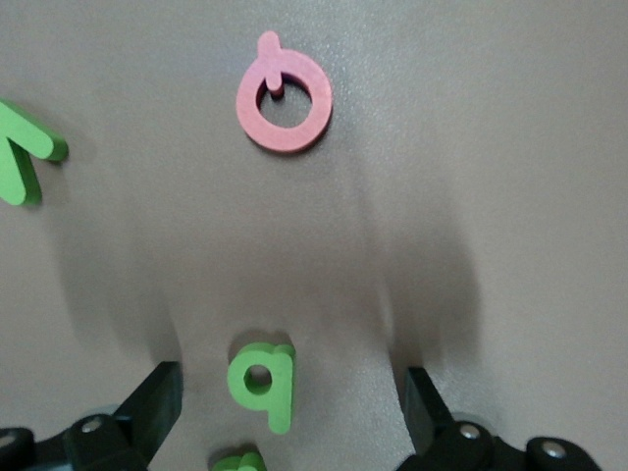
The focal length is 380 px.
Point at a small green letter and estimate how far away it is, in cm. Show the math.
Location: (273, 397)
Endpoints: (229, 386), (293, 389)
Apparent size = sqrt((293 - 229)**2 + (389 - 386)**2) = 64 px
True size ~ 2.4 cm
Distance from the camera = focal length * true size / apparent size = 380 * 2.4 / 64 = 14.2 cm
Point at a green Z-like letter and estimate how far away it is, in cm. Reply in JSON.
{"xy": [25, 136], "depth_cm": 13.5}
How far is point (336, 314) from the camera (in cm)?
14.4
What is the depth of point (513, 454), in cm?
10.1
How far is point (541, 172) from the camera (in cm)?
13.3
